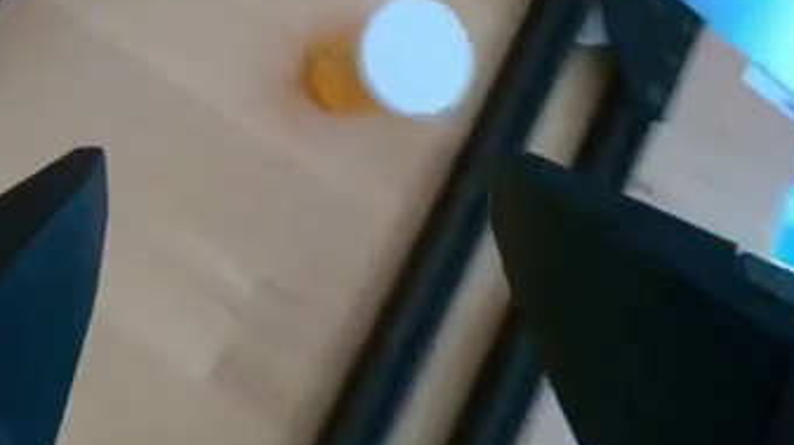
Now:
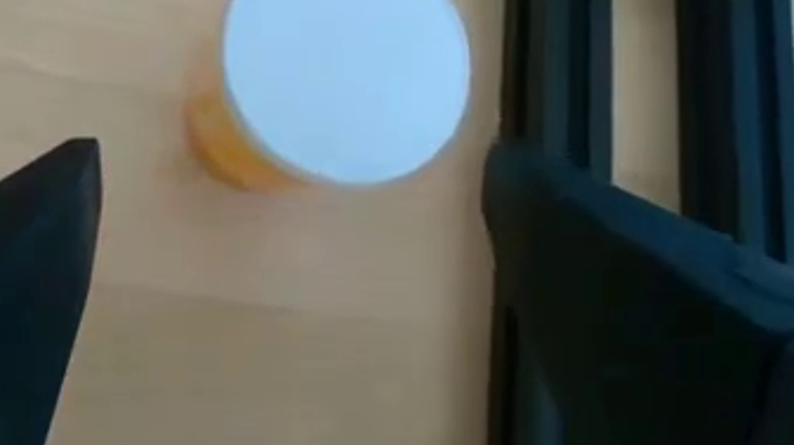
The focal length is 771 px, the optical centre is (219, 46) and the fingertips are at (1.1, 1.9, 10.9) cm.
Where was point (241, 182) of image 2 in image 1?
[323, 102]
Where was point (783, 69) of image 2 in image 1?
[625, 172]
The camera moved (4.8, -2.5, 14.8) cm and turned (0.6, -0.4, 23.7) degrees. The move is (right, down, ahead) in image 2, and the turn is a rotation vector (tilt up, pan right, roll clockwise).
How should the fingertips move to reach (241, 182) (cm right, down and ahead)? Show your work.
In image 1: (323, 102)
Lens distortion: small
Without the rotation = (323, 102) rotated by (-0.6, 0.4, -23.7) degrees = (344, 62)
Shift in y = 62 − 182 = -120 px
Pixels from centre = 62 − 46 = 16 px
Depth = (focal length × move down − pixels from centre × move ahead) / shift = (771 × (-2.5) − 16 × 14.8) / (-120) = (-1927.5 − 236.8) / (-120) = -2164.3 / (-120) = 18.0 cm
Right of the camera = (x − centre x) × depth / focal length = (241 − 219) × 18.0 / 771 = 0.5 cm
Down from the camera = (y − centre y) × depth / focal length = (182 − 46) × 18.0 / 771 = 3.2 cm
Offset = (right, down, depth) − fingertips = (0.5, 3.2, 18.0) − (1.1, 1.9, 10.9) = (-0.6, 1.3, 7.1) cm
Would closing now pinch that exact spot? no
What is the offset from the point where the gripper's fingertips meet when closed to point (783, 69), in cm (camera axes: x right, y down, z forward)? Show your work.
In image 1: (625, 172)
Lens distortion: small
Without the rotation = (625, 172) rotated by (-0.6, 0.4, -23.7) degrees = (650, 5)
Shift in x = 650 − 783 = -133 px
Pixels from centre = 650 − 219 = 431 px
Depth = (focal length × move right − pixels from centre × move ahead) / shift = (771 × 4.8 − 431 × 14.8) / (-133) = (3700.8 − 6378.8) / (-133) = -2678 / (-133) = 20.1 cm
Right of the camera ≈ 14.9 cm
Down from the camera ≈ 0.6 cm
Offset = (right, down, depth) − fingertips = (14.9, 0.6, 20.1) − (1.1, 1.9, 10.9) = (13.8, -1.3, 9.2) cm
Would closing now pinch that exact spot? no
